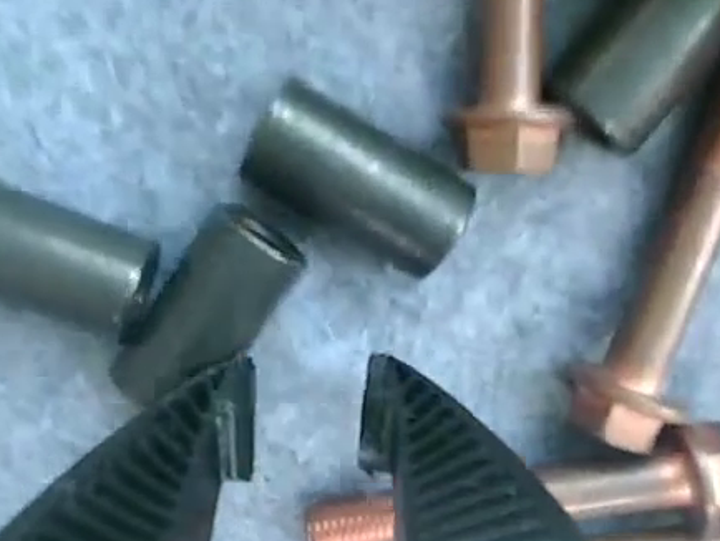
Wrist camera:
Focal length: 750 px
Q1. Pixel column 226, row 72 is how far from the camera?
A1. Pixel column 226, row 72 has a depth from the camera of 128 mm.

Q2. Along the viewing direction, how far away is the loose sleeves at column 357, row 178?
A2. The distance between the lens and the loose sleeves at column 357, row 178 is 113 mm.

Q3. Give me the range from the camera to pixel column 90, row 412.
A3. The depth of pixel column 90, row 412 is 138 mm.

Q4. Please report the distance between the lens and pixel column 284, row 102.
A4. The depth of pixel column 284, row 102 is 111 mm.

